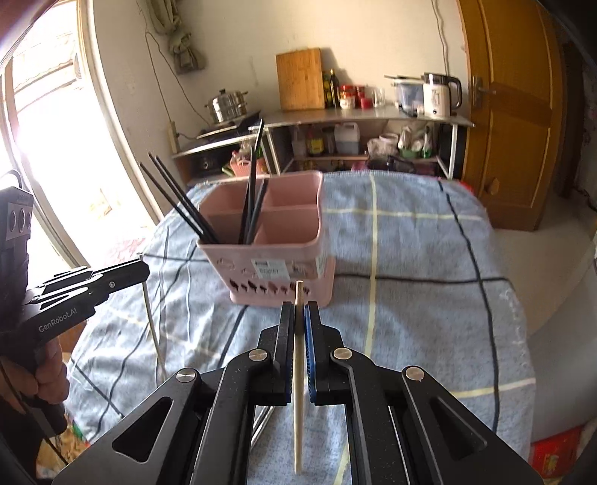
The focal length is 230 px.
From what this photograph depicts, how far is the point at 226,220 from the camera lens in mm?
277

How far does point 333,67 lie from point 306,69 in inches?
7.07

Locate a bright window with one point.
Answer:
(46, 130)

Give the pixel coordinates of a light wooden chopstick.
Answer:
(153, 329)

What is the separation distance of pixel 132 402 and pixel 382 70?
1769 millimetres

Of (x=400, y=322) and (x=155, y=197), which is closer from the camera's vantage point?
(x=400, y=322)

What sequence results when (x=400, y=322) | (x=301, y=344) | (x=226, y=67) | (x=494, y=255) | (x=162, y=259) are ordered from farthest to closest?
(x=226, y=67) > (x=162, y=259) > (x=494, y=255) > (x=400, y=322) > (x=301, y=344)

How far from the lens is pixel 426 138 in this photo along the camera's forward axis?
118.5 centimetres

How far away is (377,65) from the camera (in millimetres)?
1085

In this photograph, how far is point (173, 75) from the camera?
117.3 cm

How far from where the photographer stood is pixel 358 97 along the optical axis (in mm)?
1217

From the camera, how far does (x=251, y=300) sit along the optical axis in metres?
0.307

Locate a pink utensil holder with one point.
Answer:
(268, 242)

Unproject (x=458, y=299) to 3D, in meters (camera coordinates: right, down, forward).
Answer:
(0.209, 0.071, 0.242)

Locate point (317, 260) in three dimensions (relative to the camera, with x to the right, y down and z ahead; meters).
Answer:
(0.019, 0.018, 0.237)

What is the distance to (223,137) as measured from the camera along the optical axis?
125.4cm

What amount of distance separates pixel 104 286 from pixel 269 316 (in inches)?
8.10

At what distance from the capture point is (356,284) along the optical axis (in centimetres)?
30.1

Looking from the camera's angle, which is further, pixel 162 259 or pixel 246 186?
pixel 162 259

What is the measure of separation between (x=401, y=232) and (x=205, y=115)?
180.0 centimetres
